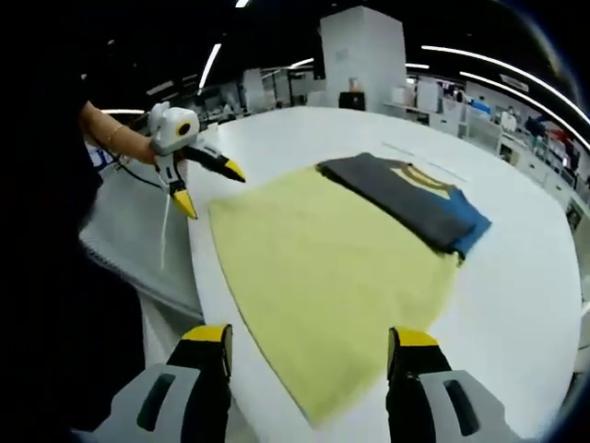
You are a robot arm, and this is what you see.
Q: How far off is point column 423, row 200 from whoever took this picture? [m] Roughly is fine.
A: 0.28 m
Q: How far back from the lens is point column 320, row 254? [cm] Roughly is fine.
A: 23 cm
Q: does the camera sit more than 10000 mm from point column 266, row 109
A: Nope
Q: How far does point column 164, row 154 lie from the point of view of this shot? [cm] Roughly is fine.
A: 23 cm
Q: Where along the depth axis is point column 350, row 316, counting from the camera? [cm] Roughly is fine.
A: 17 cm
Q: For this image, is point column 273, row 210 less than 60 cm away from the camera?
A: Yep
